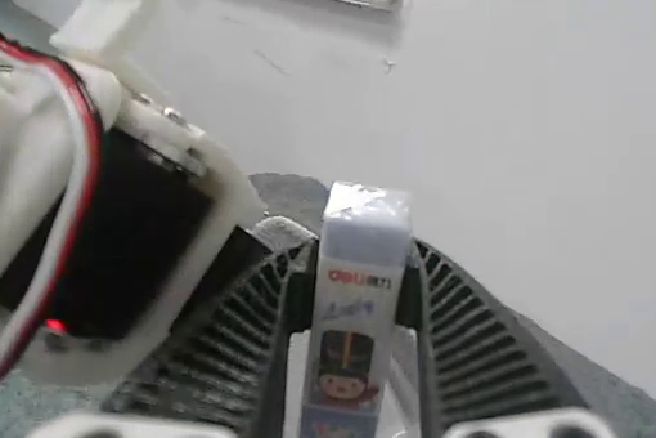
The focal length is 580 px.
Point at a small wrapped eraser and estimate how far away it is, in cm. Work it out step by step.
Pixel: (356, 327)
Edge pixels: (314, 311), (395, 321)
Span in pixels = sqrt((395 - 314)^2 + (321 - 311)^2) = 82 px
True span: about 1.7 cm
Distance from the camera = focal length * true span / span in pixels = 580 * 1.7 / 82 = 12.0 cm
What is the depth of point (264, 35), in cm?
91.6
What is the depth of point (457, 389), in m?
0.083
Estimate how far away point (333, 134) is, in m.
0.780
